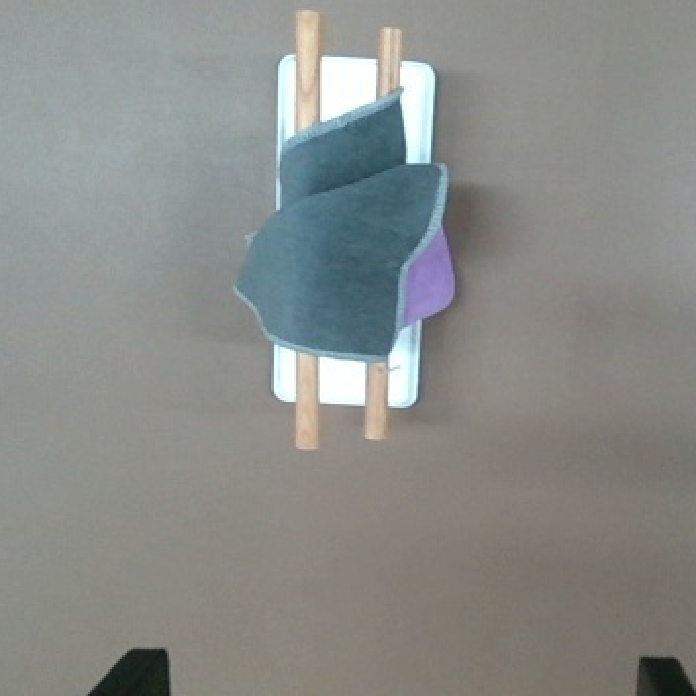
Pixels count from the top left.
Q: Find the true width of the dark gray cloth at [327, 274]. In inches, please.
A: 3 inches
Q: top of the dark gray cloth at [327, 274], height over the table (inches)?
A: 5 inches
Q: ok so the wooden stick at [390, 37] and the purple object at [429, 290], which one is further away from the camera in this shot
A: The purple object
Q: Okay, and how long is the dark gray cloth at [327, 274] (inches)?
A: 6 inches
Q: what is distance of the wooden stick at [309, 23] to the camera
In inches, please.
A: 16 inches
